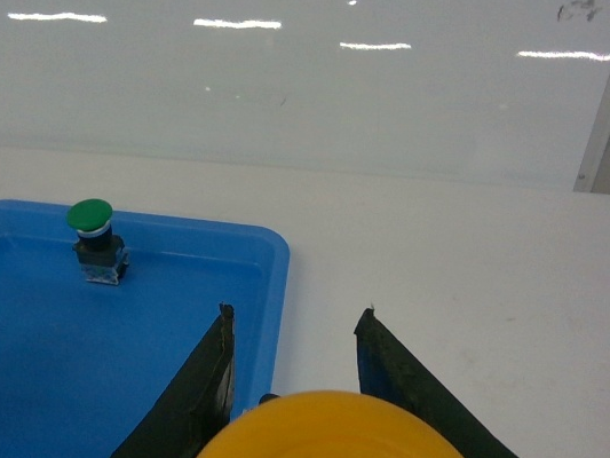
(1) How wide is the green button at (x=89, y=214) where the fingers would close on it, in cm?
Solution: approx. 4 cm
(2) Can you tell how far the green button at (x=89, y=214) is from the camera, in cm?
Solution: approx. 38 cm
